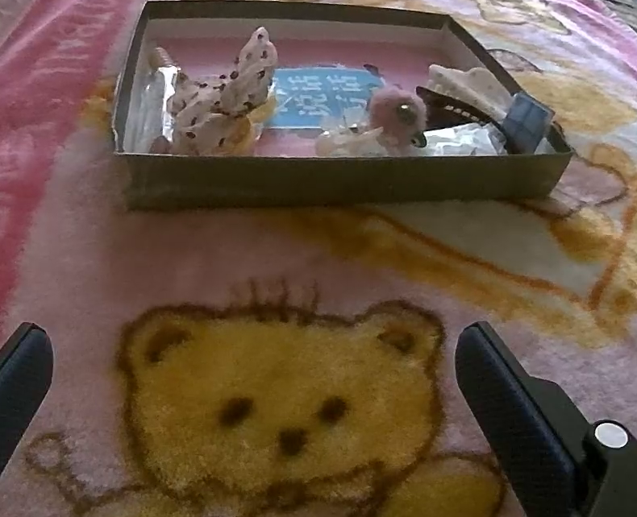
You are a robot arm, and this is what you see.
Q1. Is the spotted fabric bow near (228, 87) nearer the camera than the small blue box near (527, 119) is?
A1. yes

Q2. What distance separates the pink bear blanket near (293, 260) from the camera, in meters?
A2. Seen from the camera, the pink bear blanket near (293, 260) lies at a depth of 0.262m.

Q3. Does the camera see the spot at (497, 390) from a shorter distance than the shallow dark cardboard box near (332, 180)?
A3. yes

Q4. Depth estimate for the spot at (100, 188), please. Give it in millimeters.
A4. The spot at (100, 188) is at a depth of 273mm.

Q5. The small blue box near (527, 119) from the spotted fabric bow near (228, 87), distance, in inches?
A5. From the small blue box near (527, 119) to the spotted fabric bow near (228, 87) it is 8.3in.

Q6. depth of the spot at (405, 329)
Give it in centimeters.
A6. The camera is separated from the spot at (405, 329) by 24.4cm.

